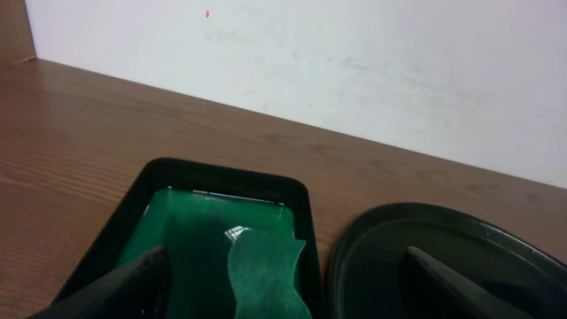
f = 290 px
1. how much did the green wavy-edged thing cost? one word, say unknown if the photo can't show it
Unknown
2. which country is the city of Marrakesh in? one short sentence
Marrakesh is in Morocco.
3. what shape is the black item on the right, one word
Round
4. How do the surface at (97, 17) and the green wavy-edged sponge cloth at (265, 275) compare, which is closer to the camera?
the green wavy-edged sponge cloth at (265, 275)
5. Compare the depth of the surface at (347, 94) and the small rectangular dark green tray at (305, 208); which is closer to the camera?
the small rectangular dark green tray at (305, 208)
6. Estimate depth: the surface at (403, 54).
53.3 cm
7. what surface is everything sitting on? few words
A brown wooden tabletop
